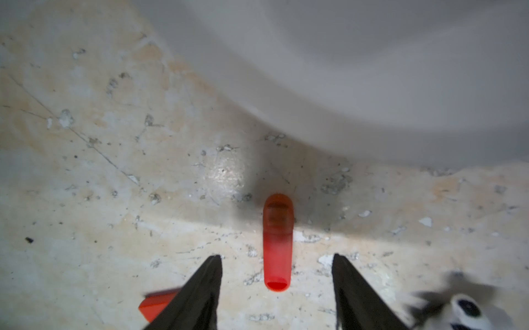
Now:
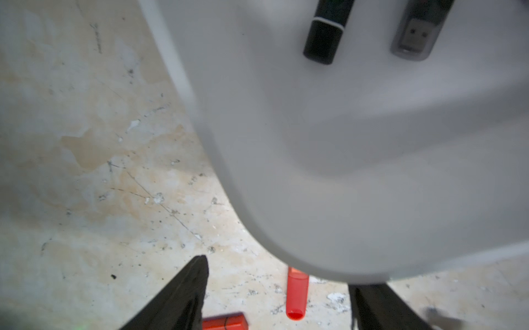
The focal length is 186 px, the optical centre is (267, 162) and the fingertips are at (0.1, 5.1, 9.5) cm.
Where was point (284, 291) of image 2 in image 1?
[260, 254]
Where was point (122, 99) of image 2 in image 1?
out of view
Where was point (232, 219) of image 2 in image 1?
[178, 150]
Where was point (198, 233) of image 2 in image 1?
[133, 173]
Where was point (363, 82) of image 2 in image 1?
out of view
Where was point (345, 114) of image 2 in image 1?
out of view
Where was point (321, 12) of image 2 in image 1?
out of view
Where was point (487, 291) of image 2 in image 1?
out of view
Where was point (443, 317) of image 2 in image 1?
[471, 283]
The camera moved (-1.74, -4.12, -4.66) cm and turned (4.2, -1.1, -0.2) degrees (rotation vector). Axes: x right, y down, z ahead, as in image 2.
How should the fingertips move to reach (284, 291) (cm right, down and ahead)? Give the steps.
Same point in image 1: (260, 254)
Lens distortion: small
Without the rotation = (260, 254) rotated by (-4.2, 1.1, 0.2) degrees = (263, 272)
Parallax in x = 263 − 284 = -21 px
Pixels from centre = 263 − 267 = -4 px
Depth = (focal length × move right − pixels from centre × move ahead) ÷ parallax = (186 × (-1.74) − (-4) × (-4.66)) ÷ (-21) = (-323.64 − 18.64) ÷ (-21) = -342.28 ÷ (-21) = 16.3 cm
Right of the camera ≈ 1.4 cm
Down from the camera ≈ 10.6 cm
From the fingertips = (right, down, depth) − fingertips = (1.4, 10.6, 16.3) − (0.1, 5.1, 9.5) = (1.3, 5.5, 6.8) cm
Is that point where the fingertips would close? no
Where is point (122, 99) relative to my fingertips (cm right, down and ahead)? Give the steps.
Same point in image 1: out of view, so can't triangulate
Depth by eye ≈ 12.8 cm
Right of the camera ≈ -10.1 cm
Down from the camera ≈ -4.1 cm
From the fingertips = (right, down, depth) − fingertips = (-10.1, -4.1, 12.8) − (0.1, 5.1, 9.5) = (-10.2, -9.2, 3.3) cm
Is that point where the fingertips would close? no
